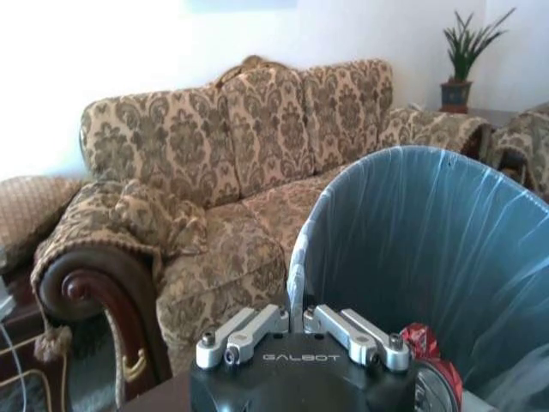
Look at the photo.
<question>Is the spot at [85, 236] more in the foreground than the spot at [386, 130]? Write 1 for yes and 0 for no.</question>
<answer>1</answer>
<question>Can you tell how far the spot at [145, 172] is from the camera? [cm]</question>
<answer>148</answer>
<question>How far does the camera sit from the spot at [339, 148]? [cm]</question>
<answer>195</answer>
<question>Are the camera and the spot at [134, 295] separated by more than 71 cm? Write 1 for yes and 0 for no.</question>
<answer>1</answer>
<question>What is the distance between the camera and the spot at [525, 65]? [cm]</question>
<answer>270</answer>
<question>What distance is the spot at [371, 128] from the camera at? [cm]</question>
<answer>204</answer>
